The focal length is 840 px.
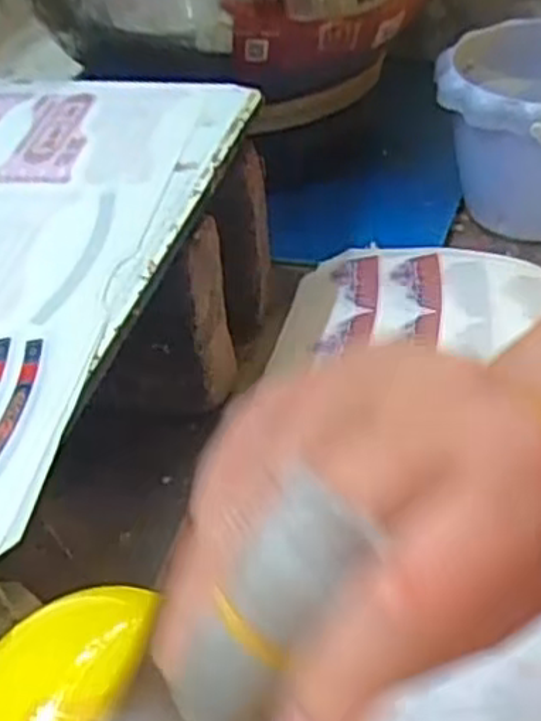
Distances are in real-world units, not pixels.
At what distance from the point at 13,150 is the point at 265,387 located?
360mm

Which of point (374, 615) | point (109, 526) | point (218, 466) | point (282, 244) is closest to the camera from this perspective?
point (374, 615)

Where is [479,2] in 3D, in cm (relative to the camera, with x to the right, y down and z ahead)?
(20.9, -35.2, 88.3)

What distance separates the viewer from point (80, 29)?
616mm

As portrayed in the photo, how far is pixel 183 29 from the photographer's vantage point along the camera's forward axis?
0.576 metres

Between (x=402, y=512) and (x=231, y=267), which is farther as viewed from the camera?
(x=231, y=267)

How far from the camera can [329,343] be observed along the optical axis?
0.575 metres

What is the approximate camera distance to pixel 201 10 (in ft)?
1.863

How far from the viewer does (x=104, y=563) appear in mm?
442

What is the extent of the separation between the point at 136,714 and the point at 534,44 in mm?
637

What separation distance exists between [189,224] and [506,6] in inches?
22.91

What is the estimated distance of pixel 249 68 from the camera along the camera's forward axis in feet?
1.993

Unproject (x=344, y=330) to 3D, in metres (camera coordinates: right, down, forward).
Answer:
(0.051, -0.019, 0.584)

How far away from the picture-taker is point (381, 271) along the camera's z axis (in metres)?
0.627

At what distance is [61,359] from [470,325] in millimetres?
302

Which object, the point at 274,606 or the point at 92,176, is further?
the point at 92,176

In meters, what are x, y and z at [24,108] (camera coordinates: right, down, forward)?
(-0.151, -0.153, 0.559)

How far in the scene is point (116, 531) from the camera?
0.457m

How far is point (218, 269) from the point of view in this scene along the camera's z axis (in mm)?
503

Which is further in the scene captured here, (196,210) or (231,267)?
(231,267)

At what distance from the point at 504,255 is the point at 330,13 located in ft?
0.663

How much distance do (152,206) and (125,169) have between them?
44 mm

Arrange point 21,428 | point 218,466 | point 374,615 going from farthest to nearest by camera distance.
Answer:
point 21,428 → point 218,466 → point 374,615
